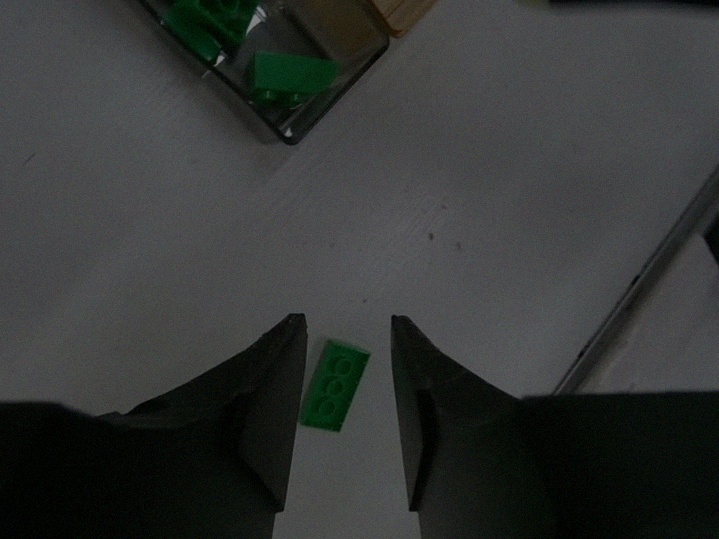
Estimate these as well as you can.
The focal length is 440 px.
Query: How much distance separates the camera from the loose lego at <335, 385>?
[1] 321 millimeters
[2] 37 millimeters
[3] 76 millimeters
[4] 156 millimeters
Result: 1
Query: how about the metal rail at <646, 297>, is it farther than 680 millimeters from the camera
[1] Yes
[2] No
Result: 2
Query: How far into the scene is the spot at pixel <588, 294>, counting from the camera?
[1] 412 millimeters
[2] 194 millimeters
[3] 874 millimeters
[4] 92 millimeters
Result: 1
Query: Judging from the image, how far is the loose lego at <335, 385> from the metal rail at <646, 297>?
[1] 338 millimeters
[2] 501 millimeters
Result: 1
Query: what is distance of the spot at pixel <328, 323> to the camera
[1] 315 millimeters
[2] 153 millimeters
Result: 1
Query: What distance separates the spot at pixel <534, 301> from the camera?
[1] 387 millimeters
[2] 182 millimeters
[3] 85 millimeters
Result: 1
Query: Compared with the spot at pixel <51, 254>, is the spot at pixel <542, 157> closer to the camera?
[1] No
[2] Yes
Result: 1
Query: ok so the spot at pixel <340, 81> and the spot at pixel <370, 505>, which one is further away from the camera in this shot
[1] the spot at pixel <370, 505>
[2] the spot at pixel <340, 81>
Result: 1
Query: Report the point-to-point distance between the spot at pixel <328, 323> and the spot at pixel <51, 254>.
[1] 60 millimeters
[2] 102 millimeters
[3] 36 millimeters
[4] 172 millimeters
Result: 4
